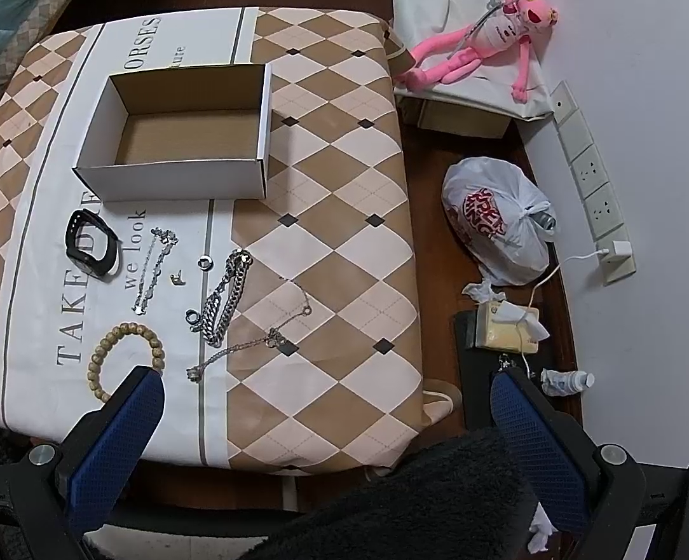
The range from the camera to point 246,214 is 36.6 centimetres.
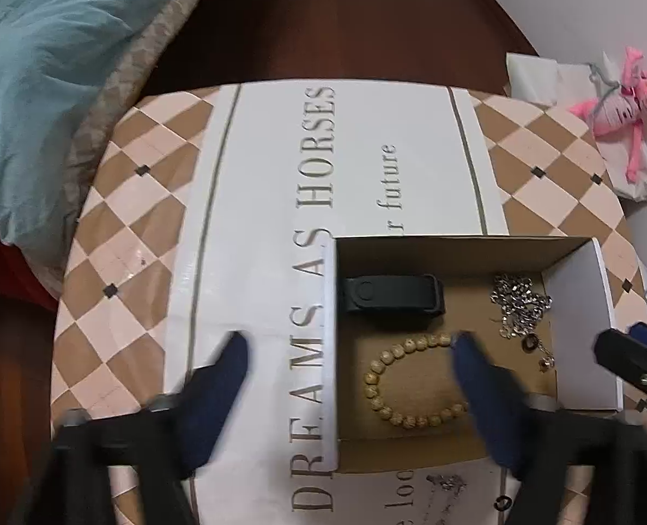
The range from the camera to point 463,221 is 25.4 centimetres.
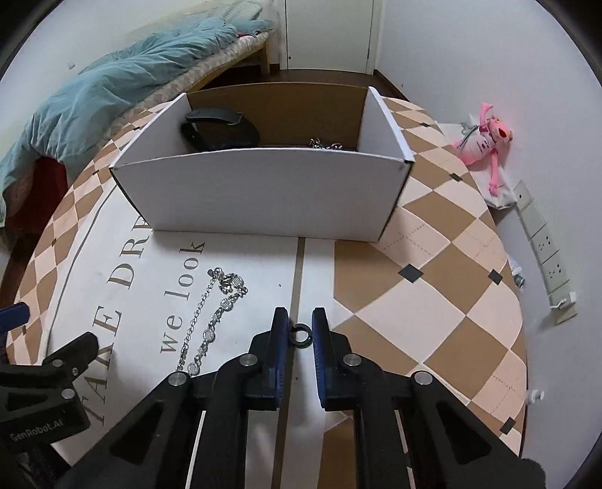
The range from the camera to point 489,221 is 17.0 centimetres.
